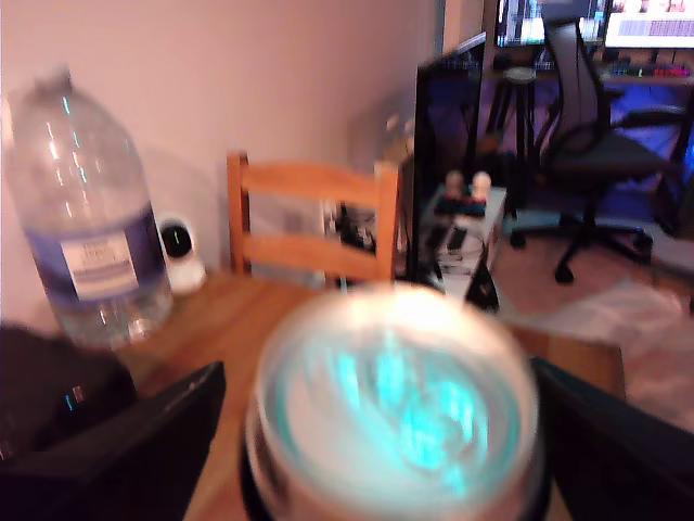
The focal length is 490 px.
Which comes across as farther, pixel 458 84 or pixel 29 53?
pixel 458 84

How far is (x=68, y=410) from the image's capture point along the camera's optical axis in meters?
0.41

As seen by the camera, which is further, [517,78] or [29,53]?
[517,78]

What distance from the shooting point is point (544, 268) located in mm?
2211

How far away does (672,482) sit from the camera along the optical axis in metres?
0.08

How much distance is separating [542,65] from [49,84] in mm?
2618

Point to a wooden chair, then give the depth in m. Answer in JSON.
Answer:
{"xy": [309, 221], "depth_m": 1.393}

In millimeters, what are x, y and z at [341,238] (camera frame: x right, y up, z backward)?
(-41, 86, -1487)

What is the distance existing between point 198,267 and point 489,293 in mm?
1120

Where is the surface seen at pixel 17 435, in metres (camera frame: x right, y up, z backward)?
(-0.259, -0.130, -0.377)

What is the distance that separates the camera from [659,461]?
0.08 metres

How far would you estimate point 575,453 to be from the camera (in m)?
0.10

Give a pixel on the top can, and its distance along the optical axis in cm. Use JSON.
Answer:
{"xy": [397, 408], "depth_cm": 9.5}

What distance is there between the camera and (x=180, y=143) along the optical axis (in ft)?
2.84

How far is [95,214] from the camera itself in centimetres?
58.9

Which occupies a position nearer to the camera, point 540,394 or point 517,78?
point 540,394

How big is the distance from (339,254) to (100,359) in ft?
1.52

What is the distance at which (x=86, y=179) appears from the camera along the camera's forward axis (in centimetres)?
58.1

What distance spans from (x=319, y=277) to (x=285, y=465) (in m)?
0.90
